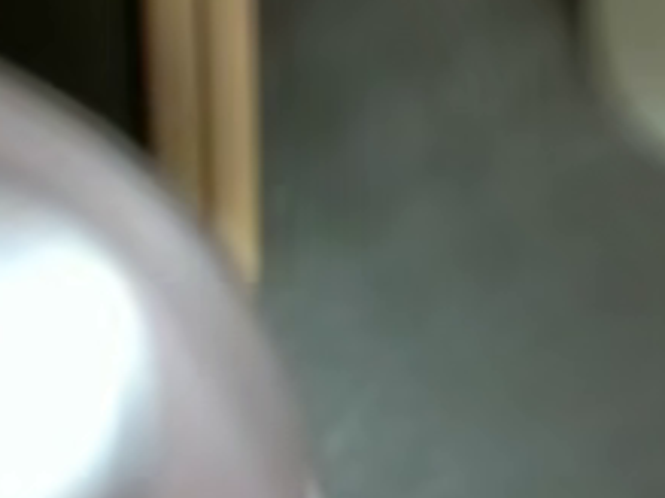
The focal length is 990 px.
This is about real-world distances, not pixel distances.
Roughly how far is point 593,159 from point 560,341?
3.2 centimetres

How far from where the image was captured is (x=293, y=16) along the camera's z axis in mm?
148

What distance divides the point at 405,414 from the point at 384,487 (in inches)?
0.54

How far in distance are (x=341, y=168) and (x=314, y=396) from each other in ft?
0.125

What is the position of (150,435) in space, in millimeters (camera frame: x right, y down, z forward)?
(-29, 29, 153)

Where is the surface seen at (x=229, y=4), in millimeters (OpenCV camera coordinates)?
(-15, -35, 142)

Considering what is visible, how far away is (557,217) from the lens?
171 millimetres

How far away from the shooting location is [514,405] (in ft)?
0.582

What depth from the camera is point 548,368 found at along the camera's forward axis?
178mm

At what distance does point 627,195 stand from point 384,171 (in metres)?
0.045

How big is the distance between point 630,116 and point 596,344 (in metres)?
0.040

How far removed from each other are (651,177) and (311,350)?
0.214 feet

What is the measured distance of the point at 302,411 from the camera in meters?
0.164

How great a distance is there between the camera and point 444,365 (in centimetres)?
17.1

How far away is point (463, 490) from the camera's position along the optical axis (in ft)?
0.584

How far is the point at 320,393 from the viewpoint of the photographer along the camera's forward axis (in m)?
0.164

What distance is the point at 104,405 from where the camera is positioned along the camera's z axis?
0.490 feet

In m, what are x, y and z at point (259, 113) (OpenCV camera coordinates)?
(-0.011, -0.020, 0.150)
